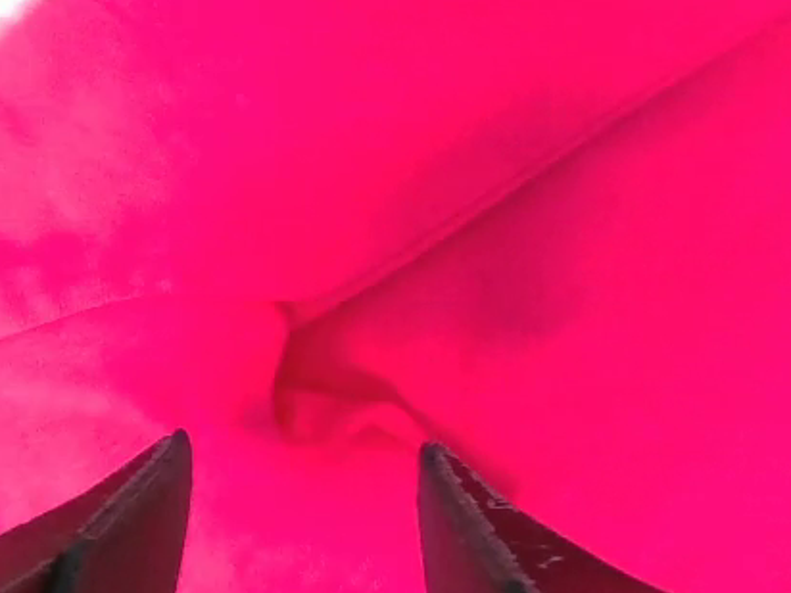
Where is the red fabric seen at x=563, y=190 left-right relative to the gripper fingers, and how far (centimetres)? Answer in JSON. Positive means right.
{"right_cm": 5.5}

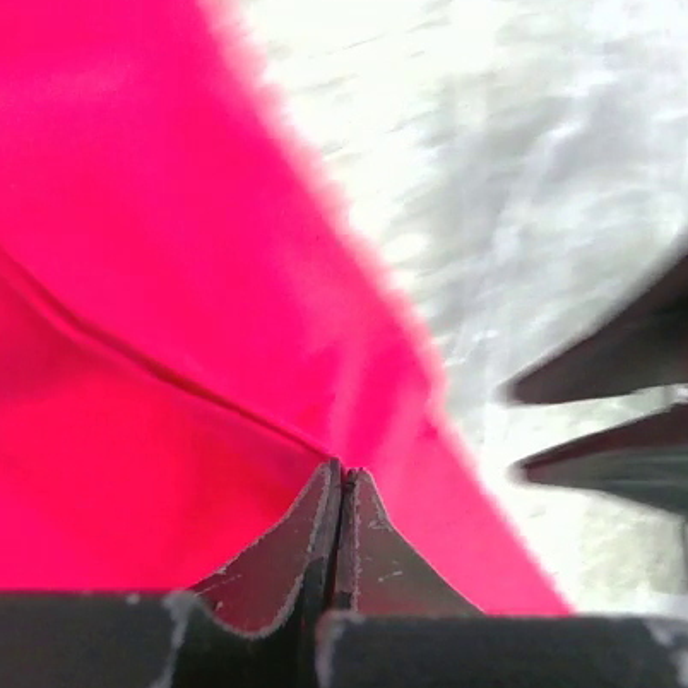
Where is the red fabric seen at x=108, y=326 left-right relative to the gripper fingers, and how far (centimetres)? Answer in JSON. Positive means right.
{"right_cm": -8.3}

